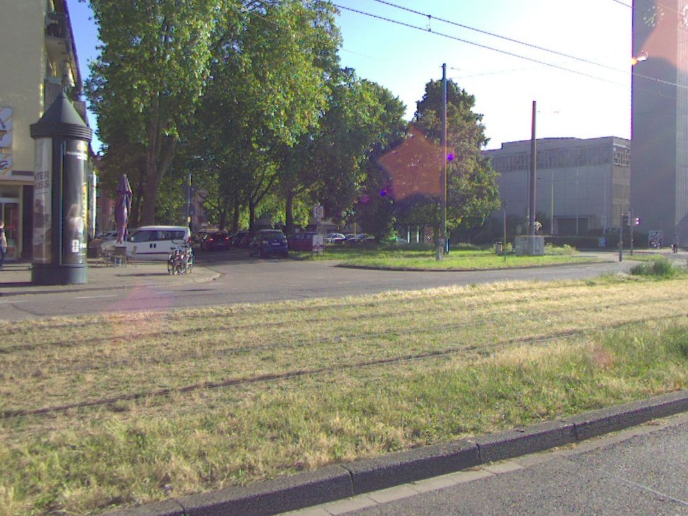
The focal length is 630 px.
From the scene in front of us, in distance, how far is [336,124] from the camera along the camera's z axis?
1867 inches

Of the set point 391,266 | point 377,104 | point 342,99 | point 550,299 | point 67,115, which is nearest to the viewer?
point 550,299

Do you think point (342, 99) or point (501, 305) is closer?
point (501, 305)

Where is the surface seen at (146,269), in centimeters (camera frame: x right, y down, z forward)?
(-652, 36, 2046)

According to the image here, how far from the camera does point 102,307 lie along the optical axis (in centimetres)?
1003

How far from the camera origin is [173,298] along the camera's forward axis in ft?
38.9

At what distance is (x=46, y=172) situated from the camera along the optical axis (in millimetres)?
17199

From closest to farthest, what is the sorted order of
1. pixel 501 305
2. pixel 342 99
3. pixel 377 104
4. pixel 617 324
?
pixel 617 324 < pixel 501 305 < pixel 342 99 < pixel 377 104

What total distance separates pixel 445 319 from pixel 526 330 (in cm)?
130

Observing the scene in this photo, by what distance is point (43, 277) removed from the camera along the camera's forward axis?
1667 centimetres

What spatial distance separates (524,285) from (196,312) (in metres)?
8.42

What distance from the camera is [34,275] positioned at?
17.1 meters

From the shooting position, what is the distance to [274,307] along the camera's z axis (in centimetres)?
1023

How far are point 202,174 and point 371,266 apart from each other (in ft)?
123

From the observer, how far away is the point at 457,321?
921 cm

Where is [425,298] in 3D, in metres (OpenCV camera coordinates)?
(1.50, 0.72, 11.95)

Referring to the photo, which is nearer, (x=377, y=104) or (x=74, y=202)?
(x=74, y=202)

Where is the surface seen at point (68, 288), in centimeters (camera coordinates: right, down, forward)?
(-647, 68, 1452)

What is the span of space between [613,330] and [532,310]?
10.1 ft

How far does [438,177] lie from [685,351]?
3481cm

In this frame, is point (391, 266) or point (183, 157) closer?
point (391, 266)

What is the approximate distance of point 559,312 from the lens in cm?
1032

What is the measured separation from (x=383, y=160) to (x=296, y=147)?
17.8 meters
